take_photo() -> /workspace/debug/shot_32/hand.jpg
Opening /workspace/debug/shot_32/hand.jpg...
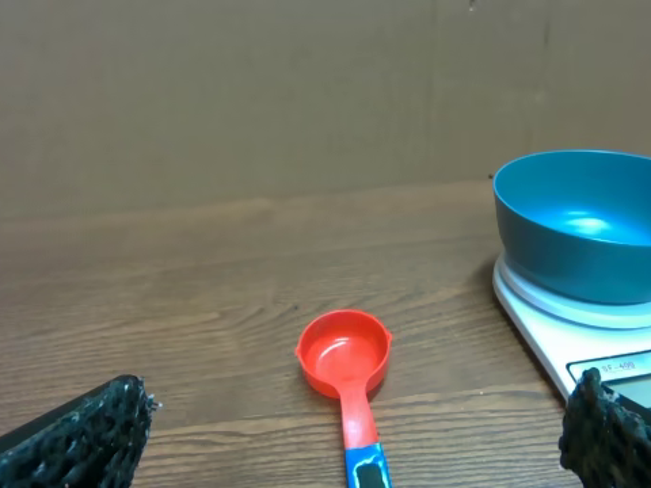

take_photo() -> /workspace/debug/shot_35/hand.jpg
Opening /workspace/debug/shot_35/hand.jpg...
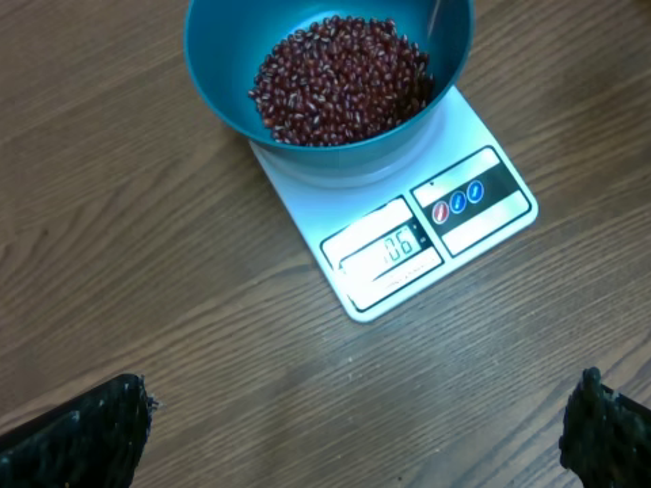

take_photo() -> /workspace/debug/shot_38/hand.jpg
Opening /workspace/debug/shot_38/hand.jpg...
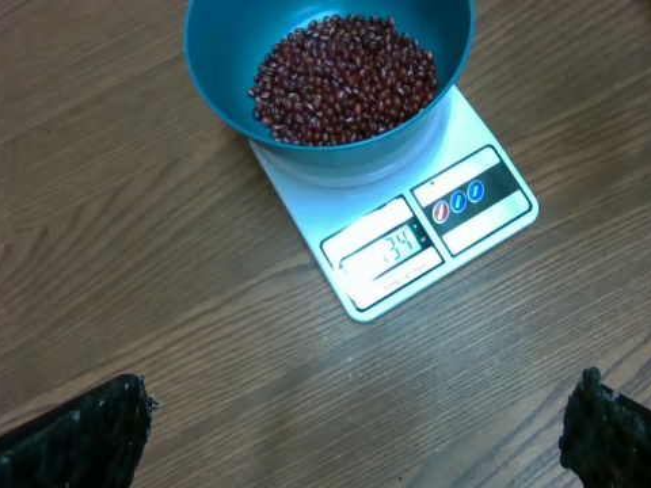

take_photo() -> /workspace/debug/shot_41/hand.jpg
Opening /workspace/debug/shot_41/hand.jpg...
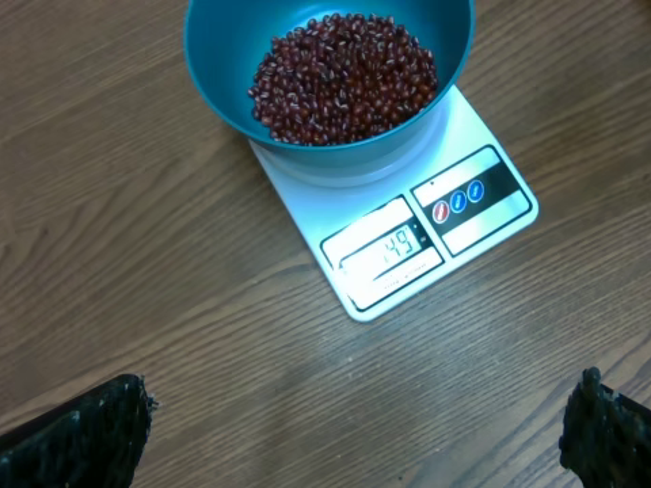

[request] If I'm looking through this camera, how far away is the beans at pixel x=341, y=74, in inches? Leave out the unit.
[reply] 11.7
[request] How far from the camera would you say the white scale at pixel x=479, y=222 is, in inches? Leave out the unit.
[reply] 11.7
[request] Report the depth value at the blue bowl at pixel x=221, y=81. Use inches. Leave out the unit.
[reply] 11.4
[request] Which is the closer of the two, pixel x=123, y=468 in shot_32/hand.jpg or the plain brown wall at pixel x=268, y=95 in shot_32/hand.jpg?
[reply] pixel x=123, y=468 in shot_32/hand.jpg
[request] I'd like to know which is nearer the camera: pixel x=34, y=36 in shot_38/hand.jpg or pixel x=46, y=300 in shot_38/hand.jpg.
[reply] pixel x=46, y=300 in shot_38/hand.jpg
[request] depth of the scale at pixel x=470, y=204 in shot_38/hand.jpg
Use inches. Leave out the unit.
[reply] 11.8
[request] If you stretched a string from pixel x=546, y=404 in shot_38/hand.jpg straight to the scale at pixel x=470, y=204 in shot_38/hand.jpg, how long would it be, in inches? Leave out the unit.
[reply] 5.6
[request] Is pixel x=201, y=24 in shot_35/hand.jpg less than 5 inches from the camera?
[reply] No
